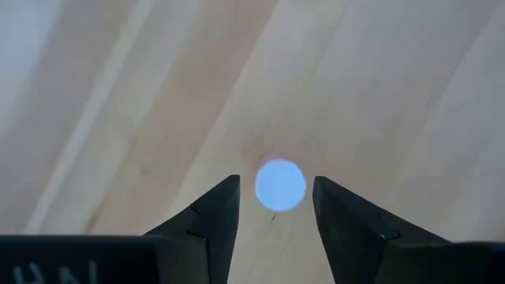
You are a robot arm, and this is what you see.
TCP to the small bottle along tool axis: 19mm
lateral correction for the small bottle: right 3mm
